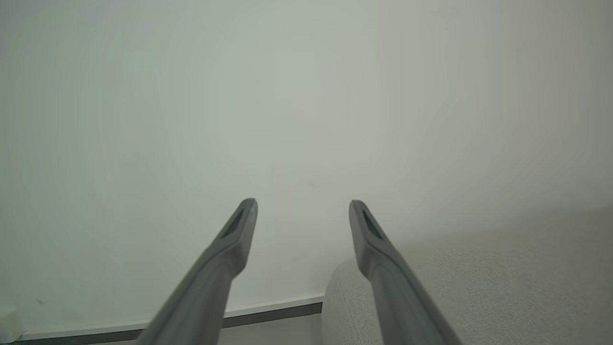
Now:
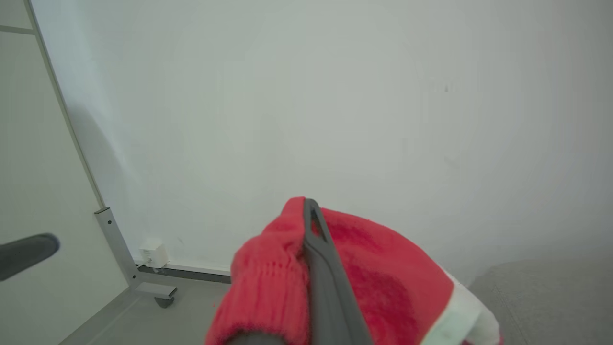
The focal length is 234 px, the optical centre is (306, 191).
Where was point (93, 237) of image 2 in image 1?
out of view
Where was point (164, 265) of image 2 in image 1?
[19, 337]
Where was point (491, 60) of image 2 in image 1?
[326, 109]
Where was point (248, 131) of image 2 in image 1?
[118, 169]
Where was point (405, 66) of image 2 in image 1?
[264, 112]
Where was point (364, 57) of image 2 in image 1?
[229, 102]
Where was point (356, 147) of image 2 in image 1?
[232, 179]
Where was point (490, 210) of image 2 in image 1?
[347, 223]
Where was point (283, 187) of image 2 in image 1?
[164, 223]
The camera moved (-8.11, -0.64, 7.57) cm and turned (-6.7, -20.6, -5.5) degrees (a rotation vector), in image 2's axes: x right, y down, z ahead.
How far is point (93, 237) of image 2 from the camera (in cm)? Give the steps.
Match in image 1: out of view, so can't triangulate
Depth ~ 72.9 cm
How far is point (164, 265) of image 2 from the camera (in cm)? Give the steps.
Match in image 1: (19, 337)
Lens distortion: too large to triangulate
Depth ~ 94.8 cm
